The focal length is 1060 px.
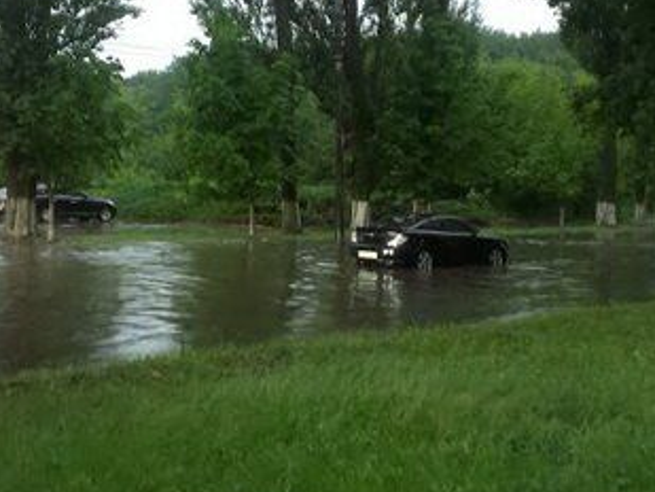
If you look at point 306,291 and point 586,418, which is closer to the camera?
point 586,418

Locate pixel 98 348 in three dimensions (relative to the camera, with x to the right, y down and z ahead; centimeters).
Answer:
(-272, 122, 1262)

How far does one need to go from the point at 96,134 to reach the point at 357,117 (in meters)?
9.26

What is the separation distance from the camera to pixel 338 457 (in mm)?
6178

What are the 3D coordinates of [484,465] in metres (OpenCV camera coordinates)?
(0.88, 1.23, 5.97)

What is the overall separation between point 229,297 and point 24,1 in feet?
52.7

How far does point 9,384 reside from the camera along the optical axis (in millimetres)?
9301

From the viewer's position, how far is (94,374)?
31.6ft

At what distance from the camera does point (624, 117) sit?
23.8 metres

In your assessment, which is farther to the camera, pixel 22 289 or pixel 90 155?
pixel 90 155

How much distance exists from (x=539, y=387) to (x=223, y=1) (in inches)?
1320

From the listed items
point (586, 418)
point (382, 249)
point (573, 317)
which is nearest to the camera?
point (586, 418)

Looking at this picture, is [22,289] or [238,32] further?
[238,32]

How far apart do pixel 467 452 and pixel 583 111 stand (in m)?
21.2

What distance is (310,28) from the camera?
3641 centimetres

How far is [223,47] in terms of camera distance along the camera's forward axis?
122 ft

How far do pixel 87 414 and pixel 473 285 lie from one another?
14885 millimetres

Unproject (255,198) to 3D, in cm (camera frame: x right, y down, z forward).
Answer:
(-265, -176, 3896)

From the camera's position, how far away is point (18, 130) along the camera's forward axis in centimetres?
3075

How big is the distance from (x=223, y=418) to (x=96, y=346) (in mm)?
6164

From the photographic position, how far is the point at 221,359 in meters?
10.5

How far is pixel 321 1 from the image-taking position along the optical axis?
36.1 metres

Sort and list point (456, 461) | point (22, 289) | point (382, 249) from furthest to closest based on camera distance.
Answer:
point (382, 249) → point (22, 289) → point (456, 461)
